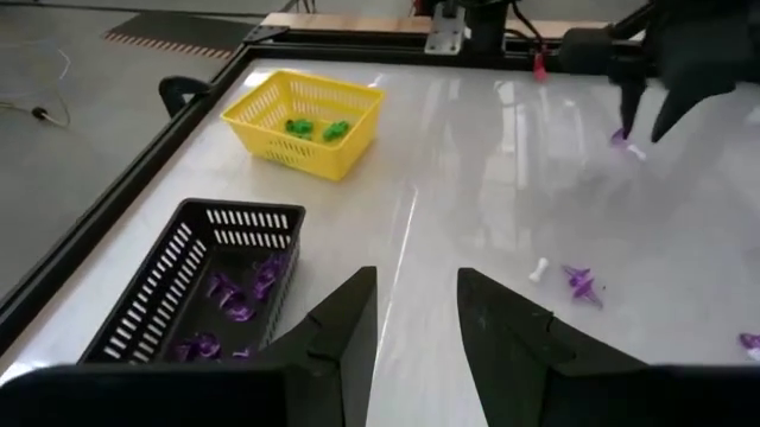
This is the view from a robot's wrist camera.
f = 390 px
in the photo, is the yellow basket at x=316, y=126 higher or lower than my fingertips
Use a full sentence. In the photo, the yellow basket at x=316, y=126 appears higher than the fingertips.
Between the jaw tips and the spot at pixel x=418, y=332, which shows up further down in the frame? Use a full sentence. In the frame, the spot at pixel x=418, y=332 appears further down.
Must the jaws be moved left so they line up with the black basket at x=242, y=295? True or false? True
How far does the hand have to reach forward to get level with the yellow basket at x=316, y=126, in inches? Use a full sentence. For the fingertips to be even with the yellow basket at x=316, y=126, the arm must advance 15.3 in.
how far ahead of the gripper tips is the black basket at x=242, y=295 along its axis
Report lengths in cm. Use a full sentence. Measured along the approach axis, the fingertips are short of the black basket at x=242, y=295 by 18.5 cm.
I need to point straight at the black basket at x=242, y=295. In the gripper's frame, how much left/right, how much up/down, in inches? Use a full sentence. The alignment correction needed for the black basket at x=242, y=295 in the gripper's own frame is 5.1 in left and 4.6 in down.
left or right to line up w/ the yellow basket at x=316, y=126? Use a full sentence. In the photo, the yellow basket at x=316, y=126 is found to the left of the gripper.
